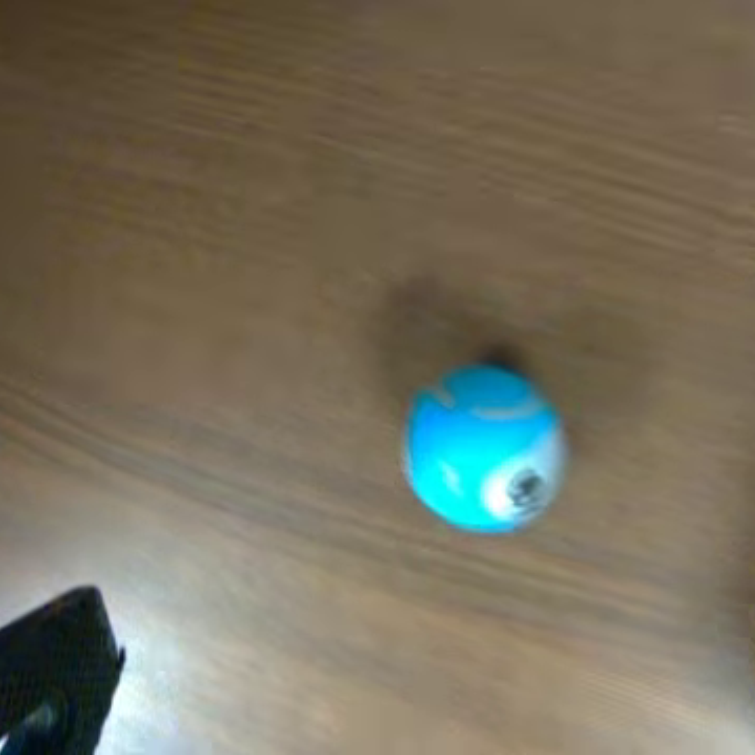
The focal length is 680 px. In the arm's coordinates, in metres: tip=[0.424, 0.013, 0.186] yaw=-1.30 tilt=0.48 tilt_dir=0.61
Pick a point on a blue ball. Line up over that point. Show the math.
Blue ball: pixel (485, 445)
Where the gripper would land: (517, 476)
Error right in the picture ≈ -0.010 m
Error up in the picture ≈ 0.011 m
Picture right, in the arm's axes = (cos(yaw), sin(yaw)) = (cos(-1.30), sin(-1.30)) = (0.267, -0.964)
Picture up, in the arm's axes = (-sin(yaw), cos(yaw)) = (0.964, 0.267)
Move = error right × picture right + error up × picture up = -0.010 × (0.267, -0.964) + 0.011 × (0.964, 0.267) = (0.008, 0.013) m
Target = tip + move = (0.424, 0.013) + (0.008, 0.013) = (0.432, 0.026) m
Length of the move = √(0.008² + 0.013²) = 0.015 m
Lined up to begin with (within 0.02 m)? 0.015 < 0.02, so yes
